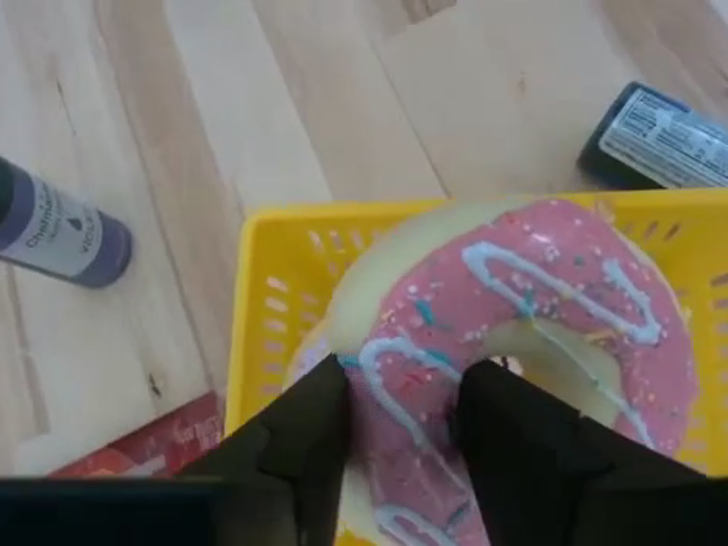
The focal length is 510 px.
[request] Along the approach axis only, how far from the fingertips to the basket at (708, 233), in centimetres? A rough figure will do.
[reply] around 4 cm
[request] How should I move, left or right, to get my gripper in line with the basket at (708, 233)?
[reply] right
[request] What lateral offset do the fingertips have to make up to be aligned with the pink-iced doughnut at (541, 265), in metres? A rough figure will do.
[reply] right: 0.02 m
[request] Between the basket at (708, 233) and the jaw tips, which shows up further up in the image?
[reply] the basket at (708, 233)
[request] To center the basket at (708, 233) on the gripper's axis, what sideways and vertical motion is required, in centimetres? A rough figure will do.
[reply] right: 9 cm and up: 2 cm
